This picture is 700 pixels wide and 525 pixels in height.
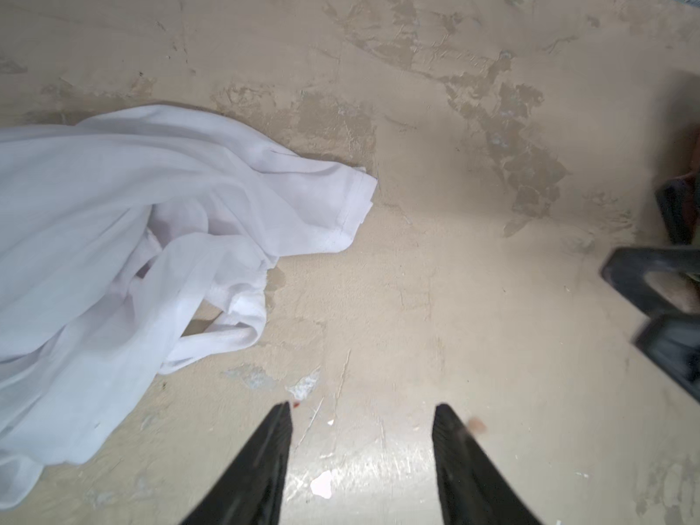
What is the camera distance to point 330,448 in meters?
0.238

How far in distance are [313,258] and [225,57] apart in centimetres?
18.2

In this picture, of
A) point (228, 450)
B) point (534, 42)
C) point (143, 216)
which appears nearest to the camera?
point (143, 216)

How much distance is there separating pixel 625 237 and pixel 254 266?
409mm

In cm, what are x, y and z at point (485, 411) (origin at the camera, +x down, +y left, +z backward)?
(12.7, -12.5, -26.9)

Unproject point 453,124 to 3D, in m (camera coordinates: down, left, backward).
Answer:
(-0.135, -0.108, -0.298)

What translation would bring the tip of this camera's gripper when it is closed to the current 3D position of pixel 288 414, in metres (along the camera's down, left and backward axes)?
(-0.003, 0.023, 0.000)

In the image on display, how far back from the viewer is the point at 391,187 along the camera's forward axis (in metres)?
0.276

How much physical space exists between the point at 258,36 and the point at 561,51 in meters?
0.356

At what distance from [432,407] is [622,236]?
29.6 cm

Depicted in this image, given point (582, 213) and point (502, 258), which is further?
point (582, 213)

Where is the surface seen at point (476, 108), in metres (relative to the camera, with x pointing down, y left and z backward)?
(-0.155, -0.136, -0.307)

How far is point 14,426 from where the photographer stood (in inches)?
5.87

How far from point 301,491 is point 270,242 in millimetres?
179

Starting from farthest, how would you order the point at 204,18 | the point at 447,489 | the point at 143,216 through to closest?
the point at 204,18
the point at 143,216
the point at 447,489

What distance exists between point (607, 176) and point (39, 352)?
1.720 ft

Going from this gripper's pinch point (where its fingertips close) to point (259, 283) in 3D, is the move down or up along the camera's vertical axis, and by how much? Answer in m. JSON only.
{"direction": "up", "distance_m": 0.035}

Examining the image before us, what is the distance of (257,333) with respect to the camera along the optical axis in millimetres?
221

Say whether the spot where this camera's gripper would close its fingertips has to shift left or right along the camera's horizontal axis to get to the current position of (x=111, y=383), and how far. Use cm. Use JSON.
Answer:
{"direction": "left", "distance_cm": 13.3}

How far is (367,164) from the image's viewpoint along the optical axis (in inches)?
10.79

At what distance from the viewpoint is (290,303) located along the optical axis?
0.806ft

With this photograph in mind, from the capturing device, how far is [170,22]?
25.1 cm

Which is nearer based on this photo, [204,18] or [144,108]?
[144,108]

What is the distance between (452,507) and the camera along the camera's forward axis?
79 mm

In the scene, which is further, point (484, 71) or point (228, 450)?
point (484, 71)

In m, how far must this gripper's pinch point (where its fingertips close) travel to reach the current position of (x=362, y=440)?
0.172

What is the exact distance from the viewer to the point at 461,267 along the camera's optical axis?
0.921ft
